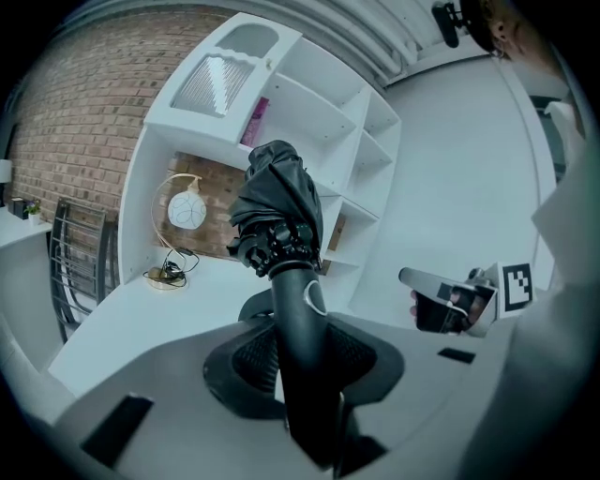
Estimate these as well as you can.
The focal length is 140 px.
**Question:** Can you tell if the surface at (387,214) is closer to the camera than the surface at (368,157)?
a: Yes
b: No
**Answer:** b

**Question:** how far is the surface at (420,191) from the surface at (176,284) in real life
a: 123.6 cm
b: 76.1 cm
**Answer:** a

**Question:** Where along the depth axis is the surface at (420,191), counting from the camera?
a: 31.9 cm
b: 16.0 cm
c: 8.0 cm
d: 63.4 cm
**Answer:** d

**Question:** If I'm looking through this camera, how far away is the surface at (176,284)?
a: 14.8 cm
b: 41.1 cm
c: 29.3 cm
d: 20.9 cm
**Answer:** b

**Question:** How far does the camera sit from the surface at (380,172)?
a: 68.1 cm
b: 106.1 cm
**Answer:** a

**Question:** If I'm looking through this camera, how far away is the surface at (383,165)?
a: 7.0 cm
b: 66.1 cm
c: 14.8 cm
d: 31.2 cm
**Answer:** b

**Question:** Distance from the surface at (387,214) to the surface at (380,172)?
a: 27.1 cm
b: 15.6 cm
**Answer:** a

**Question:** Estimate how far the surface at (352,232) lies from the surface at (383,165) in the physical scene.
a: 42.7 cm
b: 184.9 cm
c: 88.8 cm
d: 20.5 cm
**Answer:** a

